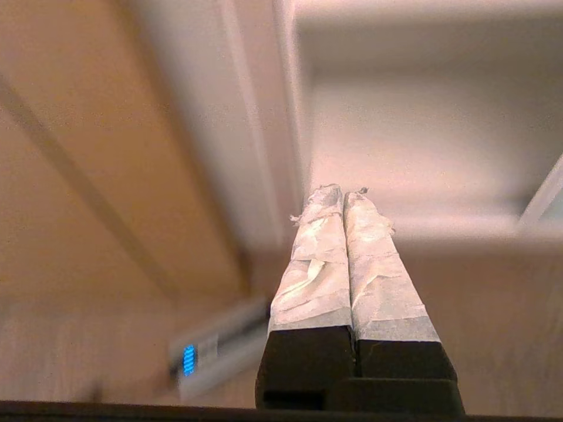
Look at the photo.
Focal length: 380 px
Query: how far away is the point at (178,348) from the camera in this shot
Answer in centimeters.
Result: 76.0 cm
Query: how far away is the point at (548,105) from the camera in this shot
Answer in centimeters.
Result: 99.1 cm
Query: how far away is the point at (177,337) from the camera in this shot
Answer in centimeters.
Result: 82.8 cm
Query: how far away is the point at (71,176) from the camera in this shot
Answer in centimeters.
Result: 54.1 cm
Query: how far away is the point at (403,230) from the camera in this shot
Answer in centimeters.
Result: 84.9 cm
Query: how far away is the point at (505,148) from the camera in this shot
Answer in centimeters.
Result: 93.7 cm
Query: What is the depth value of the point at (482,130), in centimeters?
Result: 97.9 cm
